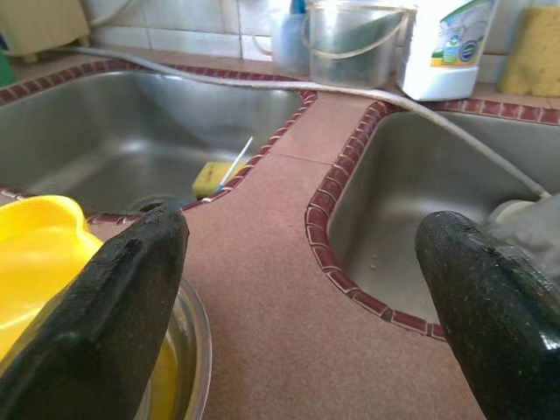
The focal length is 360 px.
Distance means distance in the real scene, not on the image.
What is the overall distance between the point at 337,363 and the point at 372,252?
290 millimetres

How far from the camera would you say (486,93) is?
0.425 m

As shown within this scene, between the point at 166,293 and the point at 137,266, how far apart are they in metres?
0.014

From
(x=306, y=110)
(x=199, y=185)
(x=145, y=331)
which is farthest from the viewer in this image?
(x=199, y=185)

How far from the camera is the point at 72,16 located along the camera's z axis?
613 millimetres

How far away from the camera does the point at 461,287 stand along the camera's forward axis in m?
0.077

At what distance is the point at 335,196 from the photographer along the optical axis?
0.907ft

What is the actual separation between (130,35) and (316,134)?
0.494 m

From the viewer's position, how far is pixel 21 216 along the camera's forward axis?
0.160 metres

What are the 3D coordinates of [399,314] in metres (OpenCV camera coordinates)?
(0.063, 0.058, 0.185)

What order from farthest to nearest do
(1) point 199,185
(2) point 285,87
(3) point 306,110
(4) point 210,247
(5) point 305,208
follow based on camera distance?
(1) point 199,185, (2) point 285,87, (3) point 306,110, (5) point 305,208, (4) point 210,247

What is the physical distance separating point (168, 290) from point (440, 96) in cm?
41.1

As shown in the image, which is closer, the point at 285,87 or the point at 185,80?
the point at 285,87

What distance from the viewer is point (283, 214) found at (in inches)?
9.82

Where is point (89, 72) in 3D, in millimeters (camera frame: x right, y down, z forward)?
(-312, -217, 577)

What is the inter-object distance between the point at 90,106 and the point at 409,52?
498mm

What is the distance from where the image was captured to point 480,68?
43.8 cm

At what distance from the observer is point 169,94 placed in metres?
0.569

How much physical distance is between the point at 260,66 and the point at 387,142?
242 millimetres

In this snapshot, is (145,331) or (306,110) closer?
(145,331)

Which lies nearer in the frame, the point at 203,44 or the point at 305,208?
the point at 305,208

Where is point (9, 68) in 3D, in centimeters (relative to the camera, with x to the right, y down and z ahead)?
(-39.0, -19.5, 50.7)

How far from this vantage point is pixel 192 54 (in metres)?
0.609
